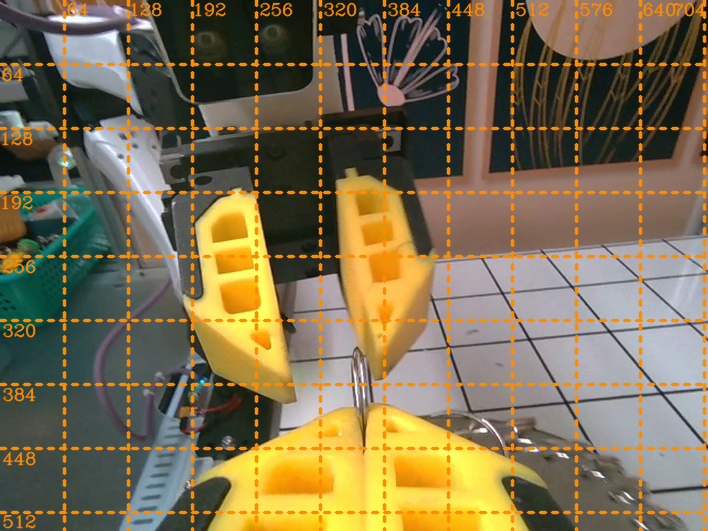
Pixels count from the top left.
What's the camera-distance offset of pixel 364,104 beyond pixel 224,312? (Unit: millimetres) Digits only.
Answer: 535
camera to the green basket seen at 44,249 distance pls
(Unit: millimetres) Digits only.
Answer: 651
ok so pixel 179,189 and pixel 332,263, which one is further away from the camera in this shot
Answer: pixel 332,263
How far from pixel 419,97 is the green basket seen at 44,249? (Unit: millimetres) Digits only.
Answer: 608
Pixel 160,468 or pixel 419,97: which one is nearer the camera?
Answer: pixel 160,468
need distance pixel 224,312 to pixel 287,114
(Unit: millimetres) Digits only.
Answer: 90
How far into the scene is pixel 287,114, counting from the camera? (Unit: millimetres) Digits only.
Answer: 173
